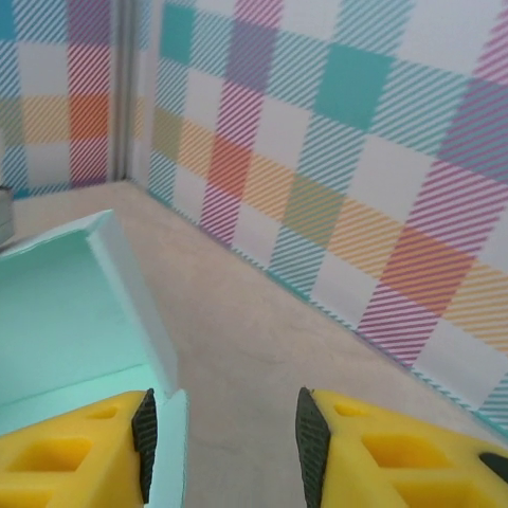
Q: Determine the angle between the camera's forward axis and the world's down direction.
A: 59°.
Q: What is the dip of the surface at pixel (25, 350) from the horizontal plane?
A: 83°.
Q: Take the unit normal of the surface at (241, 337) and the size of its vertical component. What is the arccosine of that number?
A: 0°.
